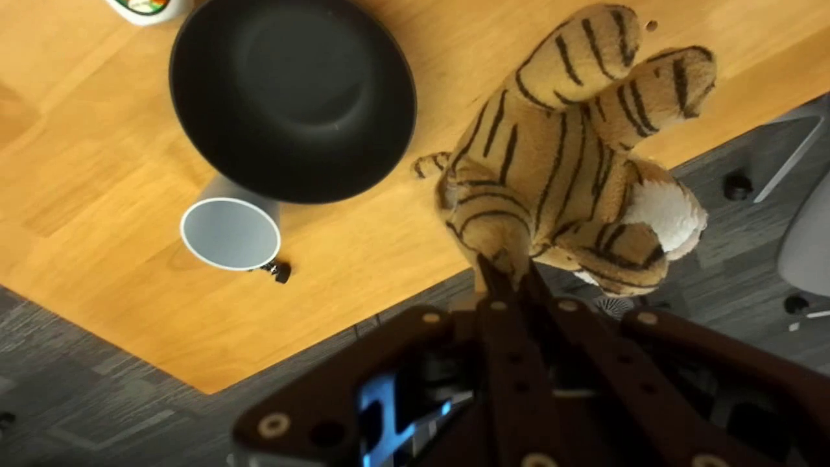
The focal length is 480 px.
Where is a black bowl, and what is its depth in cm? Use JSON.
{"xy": [292, 104], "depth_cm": 40.5}
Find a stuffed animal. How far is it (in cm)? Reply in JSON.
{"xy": [554, 161], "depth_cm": 16.8}
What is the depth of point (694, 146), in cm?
46.4
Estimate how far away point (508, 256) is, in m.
0.148
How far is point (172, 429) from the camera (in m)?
2.281
